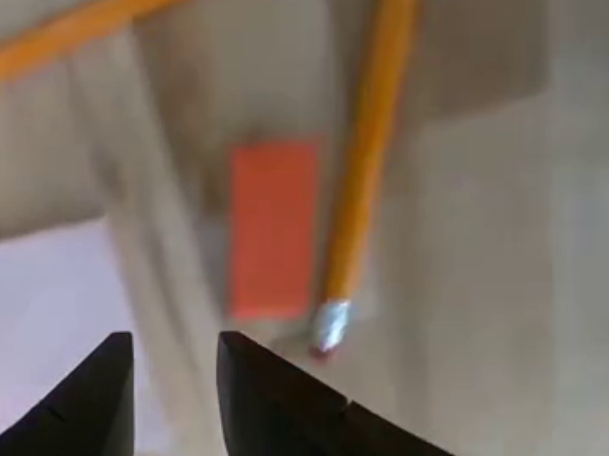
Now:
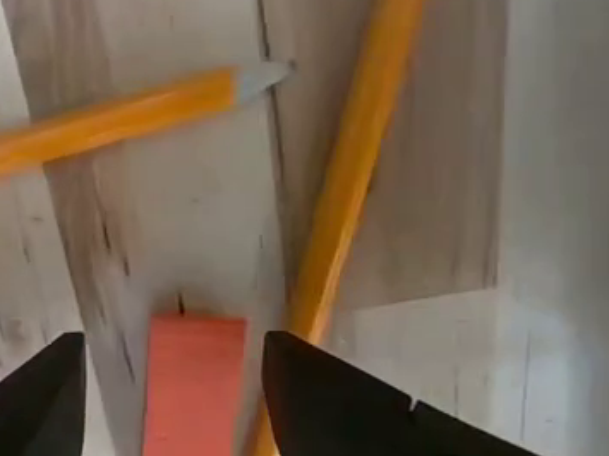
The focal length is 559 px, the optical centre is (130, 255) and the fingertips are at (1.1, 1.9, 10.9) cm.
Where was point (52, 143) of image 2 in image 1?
out of view
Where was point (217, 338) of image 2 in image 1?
[292, 163]
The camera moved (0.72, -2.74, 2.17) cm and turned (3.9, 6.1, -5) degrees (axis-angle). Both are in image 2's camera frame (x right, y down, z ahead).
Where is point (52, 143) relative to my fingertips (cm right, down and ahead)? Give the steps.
In image 1: out of view, so can't triangulate
Estimated depth ≈ 10.3 cm
Right of the camera = (x − centre x) × depth ÷ focal length = (52 − 130) × 10.3 ÷ 559 = -1.4 cm
Down from the camera = (y − centre y) × depth ÷ focal length = (143 − 255) × 10.3 ÷ 559 = -2.1 cm
From the fingertips = (right, down, depth) − fingertips = (-1.4, -2.1, 10.3) − (1.1, 1.9, 10.9) = (-2.5, -4.0, -0.6) cm
Between the fingers? no
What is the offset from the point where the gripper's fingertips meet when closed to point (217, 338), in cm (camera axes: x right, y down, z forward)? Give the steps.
In image 1: (292, 163)
Lens distortion: small
Corrected for the turn = (292, 163) rotated by (-3.9, -6.1, 5) degrees = (234, 215)
Shift in y = 215 − 338 = -123 px
Pixels from centre = 215 − 255 = -40 px
Depth = (focal length × move down − pixels from centre × move ahead) ÷ shift = (559 × (-2.74) − (-40) × 2.17) ÷ (-123) = (-1531.66 − (-86.8)) ÷ (-123) = -1444.86 ÷ (-123) = 11.7 cm
Right of the camera = (x − centre x) × depth ÷ focal length = (217 − 130) × 11.7 ÷ 559 = 1.8 cm
Down from the camera = (y − centre y) × depth ÷ focal length = (338 − 255) × 11.7 ÷ 559 = 1.7 cm
From the fingertips = (right, down, depth) − fingertips = (1.8, 1.7, 11.7) − (1.1, 1.9, 10.9) = (0.7, -0.2, 0.8) cm
Between the fingers? maybe
